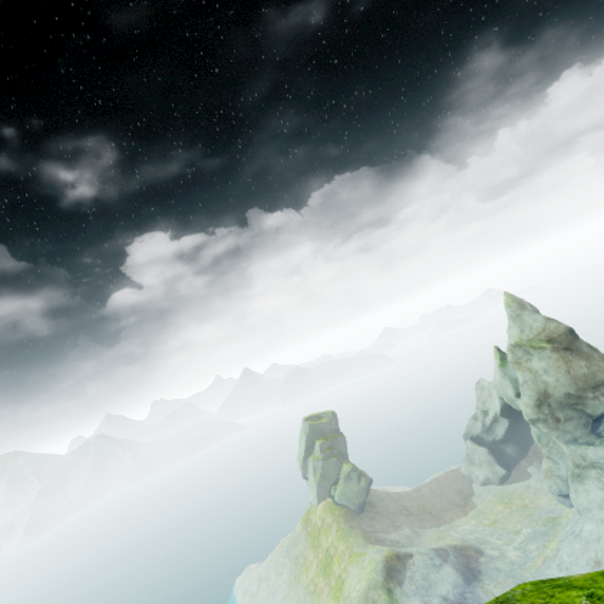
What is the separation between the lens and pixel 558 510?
66.3 metres

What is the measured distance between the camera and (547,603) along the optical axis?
7.29 ft

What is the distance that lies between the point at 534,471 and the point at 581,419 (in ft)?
60.9

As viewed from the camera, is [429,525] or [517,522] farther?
[429,525]

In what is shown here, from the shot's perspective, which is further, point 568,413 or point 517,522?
point 517,522

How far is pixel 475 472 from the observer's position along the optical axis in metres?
78.7

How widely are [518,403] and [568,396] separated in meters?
6.42

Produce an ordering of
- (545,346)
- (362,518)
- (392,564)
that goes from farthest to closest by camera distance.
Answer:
1. (362,518)
2. (545,346)
3. (392,564)

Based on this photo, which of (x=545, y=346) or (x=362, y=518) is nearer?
(x=545, y=346)

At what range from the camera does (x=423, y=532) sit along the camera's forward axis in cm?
7281

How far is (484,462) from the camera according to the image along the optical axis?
258 ft

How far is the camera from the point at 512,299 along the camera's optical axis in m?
69.5

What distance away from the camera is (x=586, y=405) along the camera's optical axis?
6210 cm

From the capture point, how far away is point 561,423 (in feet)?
206

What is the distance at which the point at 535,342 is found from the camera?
6552 cm

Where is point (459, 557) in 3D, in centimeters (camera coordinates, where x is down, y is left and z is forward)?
(3419, -2081, 6058)

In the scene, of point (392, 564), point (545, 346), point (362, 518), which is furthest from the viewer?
point (362, 518)

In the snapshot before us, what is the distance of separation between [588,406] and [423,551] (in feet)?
95.6

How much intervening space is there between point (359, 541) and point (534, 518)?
25518 millimetres

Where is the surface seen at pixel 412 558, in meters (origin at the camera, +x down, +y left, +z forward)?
(34.58, -14.63, 60.63)

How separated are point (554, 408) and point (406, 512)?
3050 cm

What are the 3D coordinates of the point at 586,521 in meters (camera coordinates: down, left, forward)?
(26.42, -33.67, 55.28)

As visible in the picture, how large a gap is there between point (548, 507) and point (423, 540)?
18834mm
